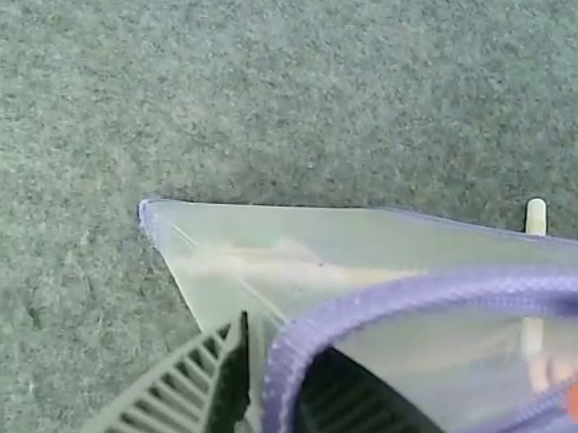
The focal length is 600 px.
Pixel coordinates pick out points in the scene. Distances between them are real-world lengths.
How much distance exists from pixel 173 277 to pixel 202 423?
20.5 centimetres

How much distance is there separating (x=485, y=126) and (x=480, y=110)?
0.46 inches

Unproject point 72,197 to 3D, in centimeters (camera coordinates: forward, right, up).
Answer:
(29.9, -10.7, 0.9)

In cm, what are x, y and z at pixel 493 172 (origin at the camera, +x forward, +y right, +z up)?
(39.1, 13.4, 2.9)

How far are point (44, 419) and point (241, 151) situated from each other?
16.6 cm

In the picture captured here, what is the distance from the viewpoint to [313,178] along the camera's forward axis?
34.6 cm

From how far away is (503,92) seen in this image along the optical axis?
41.2 centimetres

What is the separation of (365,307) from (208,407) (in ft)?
0.112

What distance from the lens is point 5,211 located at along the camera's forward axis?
0.945ft

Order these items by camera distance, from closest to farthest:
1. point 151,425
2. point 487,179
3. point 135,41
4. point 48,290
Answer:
1. point 151,425
2. point 48,290
3. point 135,41
4. point 487,179

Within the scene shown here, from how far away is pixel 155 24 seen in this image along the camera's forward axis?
0.341 metres

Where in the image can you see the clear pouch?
(382,262)

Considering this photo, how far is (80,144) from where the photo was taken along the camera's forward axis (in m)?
0.308

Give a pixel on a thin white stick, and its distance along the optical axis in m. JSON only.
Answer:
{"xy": [534, 217], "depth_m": 0.382}

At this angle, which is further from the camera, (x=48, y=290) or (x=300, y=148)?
(x=300, y=148)

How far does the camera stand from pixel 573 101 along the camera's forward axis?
431 mm

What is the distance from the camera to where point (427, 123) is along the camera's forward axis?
38.4 cm

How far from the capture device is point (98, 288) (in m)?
0.291

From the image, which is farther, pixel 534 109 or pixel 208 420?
pixel 534 109

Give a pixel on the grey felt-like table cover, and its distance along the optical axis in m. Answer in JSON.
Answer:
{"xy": [77, 74], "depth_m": 0.318}
